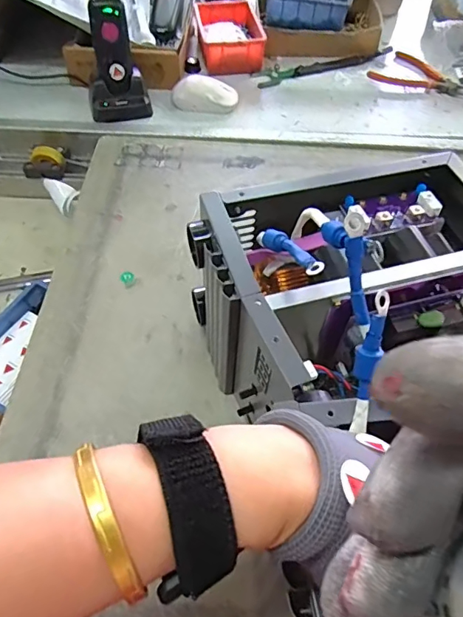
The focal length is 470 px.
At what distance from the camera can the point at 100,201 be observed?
0.58 m

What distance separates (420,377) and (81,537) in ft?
0.39

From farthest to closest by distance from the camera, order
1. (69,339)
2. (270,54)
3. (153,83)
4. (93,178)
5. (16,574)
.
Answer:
(270,54), (153,83), (93,178), (69,339), (16,574)

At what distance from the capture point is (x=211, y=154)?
634 millimetres

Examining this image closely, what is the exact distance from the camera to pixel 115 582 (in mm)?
150

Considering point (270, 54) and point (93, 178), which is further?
point (270, 54)

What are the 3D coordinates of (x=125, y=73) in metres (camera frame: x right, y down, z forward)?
(-0.149, -0.330, 0.652)

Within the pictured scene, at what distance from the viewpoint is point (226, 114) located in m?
0.69

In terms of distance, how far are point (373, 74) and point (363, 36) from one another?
0.267ft

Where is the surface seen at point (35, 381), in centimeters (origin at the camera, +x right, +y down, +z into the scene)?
(-18.2, 6.8, 43.2)

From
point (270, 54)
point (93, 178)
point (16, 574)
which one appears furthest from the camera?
point (270, 54)

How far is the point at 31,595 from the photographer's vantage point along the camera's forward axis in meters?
0.14

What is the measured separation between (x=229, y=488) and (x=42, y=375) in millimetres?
327

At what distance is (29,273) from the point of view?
0.63m

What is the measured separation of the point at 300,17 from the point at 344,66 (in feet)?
0.38

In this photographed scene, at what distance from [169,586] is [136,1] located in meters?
0.87

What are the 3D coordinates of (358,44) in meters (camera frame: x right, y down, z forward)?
(0.211, -0.440, 0.775)

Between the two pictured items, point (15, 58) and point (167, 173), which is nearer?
point (167, 173)

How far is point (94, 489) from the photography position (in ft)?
0.50

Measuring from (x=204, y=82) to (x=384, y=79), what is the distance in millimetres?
291

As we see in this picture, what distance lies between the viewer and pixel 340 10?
0.77 meters

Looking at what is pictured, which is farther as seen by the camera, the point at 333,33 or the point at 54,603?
the point at 333,33

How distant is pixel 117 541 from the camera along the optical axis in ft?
0.49
